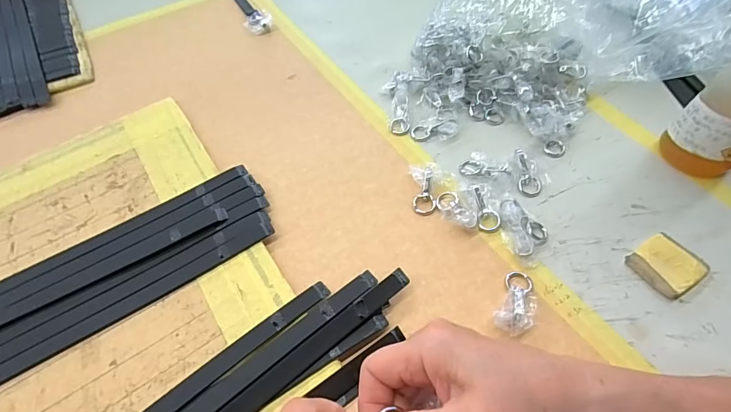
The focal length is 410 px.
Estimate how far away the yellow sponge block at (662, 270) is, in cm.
34.5
